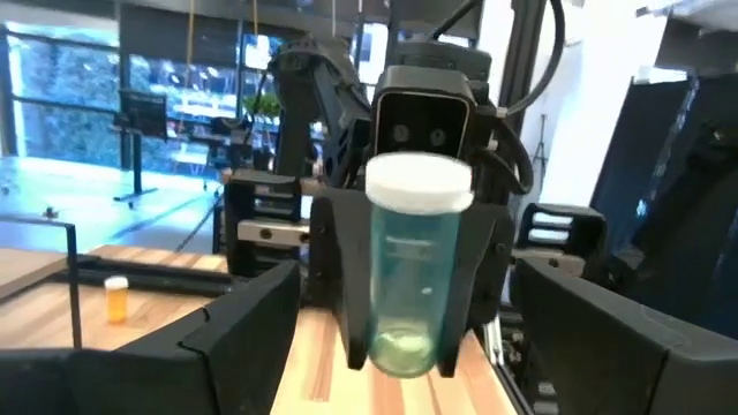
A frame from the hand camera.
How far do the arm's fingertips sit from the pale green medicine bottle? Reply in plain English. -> The pale green medicine bottle lies roughly 39 mm from the fingertips.
